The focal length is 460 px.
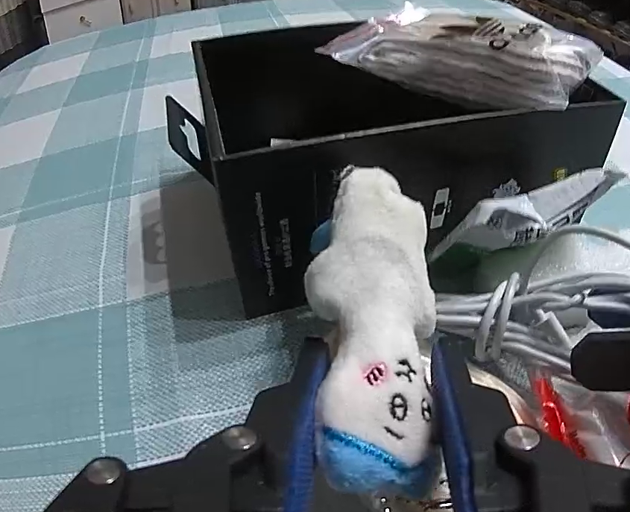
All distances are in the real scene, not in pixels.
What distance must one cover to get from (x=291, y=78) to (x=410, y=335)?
0.564 ft

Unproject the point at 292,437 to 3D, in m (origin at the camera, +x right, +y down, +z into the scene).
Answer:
(-0.005, 0.035, 0.083)

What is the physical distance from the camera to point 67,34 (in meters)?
1.538

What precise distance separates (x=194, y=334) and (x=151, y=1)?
1.848 meters

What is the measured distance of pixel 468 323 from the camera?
14.2cm

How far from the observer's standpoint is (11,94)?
0.362m

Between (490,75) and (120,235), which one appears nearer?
(490,75)

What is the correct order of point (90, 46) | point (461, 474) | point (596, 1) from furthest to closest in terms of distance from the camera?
point (596, 1) → point (90, 46) → point (461, 474)

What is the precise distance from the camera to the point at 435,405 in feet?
0.322

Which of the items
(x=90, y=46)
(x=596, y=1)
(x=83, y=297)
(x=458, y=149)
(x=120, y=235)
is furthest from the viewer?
(x=596, y=1)

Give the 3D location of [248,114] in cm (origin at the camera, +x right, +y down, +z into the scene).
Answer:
(-3.8, -7.6, 24.0)

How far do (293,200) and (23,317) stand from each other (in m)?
0.140

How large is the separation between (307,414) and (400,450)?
0.021 m

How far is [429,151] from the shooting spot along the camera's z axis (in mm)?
147

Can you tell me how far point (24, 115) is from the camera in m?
0.324

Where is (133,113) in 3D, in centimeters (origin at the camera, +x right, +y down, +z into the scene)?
(-13.7, -10.1, 30.7)

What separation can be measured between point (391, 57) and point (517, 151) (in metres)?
0.073

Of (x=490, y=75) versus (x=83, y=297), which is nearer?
(x=490, y=75)

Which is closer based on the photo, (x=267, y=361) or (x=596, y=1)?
(x=267, y=361)

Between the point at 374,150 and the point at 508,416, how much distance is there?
90mm

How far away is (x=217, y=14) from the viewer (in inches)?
19.07

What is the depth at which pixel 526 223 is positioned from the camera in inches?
5.56

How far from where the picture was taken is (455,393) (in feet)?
0.299
